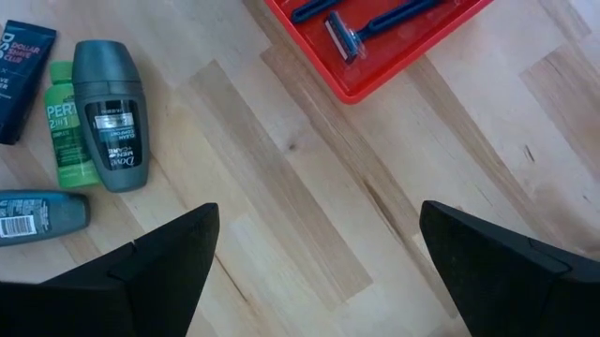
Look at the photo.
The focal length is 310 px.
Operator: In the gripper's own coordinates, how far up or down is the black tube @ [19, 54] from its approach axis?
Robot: up: 56 mm
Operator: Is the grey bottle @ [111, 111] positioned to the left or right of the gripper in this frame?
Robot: left
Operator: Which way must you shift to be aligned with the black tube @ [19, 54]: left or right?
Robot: left
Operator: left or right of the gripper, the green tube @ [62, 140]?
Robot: left
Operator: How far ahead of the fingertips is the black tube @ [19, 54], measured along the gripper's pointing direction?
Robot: about 166 mm
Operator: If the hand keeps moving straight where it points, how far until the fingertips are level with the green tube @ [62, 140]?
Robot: about 125 mm
